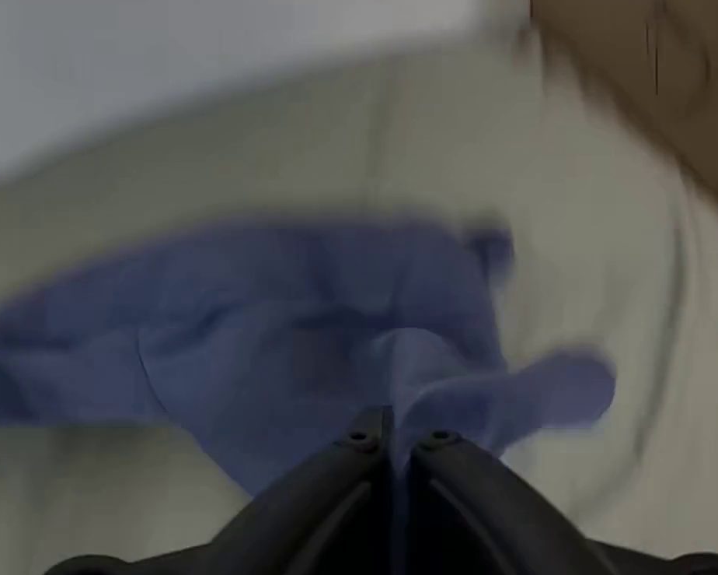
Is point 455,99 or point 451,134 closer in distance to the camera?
point 451,134

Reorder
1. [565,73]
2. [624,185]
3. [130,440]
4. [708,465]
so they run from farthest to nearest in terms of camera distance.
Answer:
[565,73] → [624,185] → [130,440] → [708,465]

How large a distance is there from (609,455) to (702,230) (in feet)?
0.76

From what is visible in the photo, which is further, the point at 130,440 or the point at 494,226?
the point at 494,226

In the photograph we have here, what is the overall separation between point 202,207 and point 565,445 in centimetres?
43.7

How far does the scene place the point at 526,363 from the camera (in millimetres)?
291

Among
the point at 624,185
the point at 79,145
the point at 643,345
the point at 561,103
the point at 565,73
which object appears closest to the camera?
the point at 643,345

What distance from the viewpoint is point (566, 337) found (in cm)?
29.5

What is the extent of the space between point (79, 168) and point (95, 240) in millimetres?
257

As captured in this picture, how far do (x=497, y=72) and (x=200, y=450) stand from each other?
1.904 ft

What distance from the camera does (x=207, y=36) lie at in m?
0.69

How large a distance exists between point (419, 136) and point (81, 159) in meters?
0.61

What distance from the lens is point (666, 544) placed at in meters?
0.19

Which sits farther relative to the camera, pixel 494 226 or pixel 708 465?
pixel 494 226

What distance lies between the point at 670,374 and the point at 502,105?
378 mm

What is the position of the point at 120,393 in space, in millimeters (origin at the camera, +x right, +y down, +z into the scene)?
(-179, 83, 300)

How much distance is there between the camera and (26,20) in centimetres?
58.7

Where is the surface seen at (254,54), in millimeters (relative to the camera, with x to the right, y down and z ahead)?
(-201, -424, 726)

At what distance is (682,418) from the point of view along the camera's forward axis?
0.770 ft

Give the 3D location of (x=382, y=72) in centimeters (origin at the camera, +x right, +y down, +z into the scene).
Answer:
(3.3, -32.3, 61.2)

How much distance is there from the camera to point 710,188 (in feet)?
1.12

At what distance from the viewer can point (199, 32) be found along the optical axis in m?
0.68

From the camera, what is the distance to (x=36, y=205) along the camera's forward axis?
619mm
